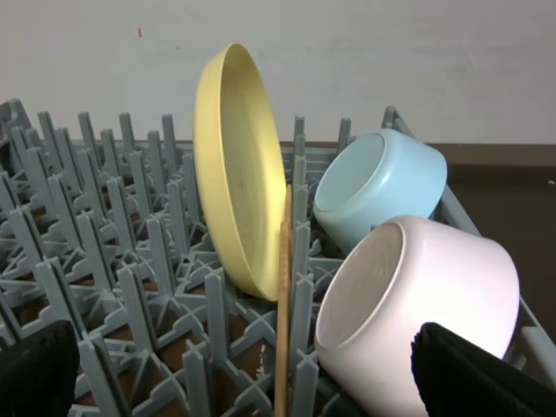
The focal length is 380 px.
I need the actual distance from the wooden chopstick at (280, 313) to the point at (327, 30), not the on-screen one. I need it in centimetres.
=> 43.7 centimetres.
What's the camera's distance to the wooden chopstick at (280, 313) (centimetres)?
=> 24.7 centimetres.
Please tell me the depth of the plate at (238, 174) as seen from the camera. I need it in centimetres.
=> 30.4 centimetres.
Is the point at (415, 188) located more distant from the camera compared to the point at (520, 90)? Answer yes or no.
=> No.
How far is the point at (327, 30) from where the picture was taken (centimetres)?
=> 53.7 centimetres.
Let me know the depth of the point at (407, 257). I need it in centimetres.
=> 18.3 centimetres.
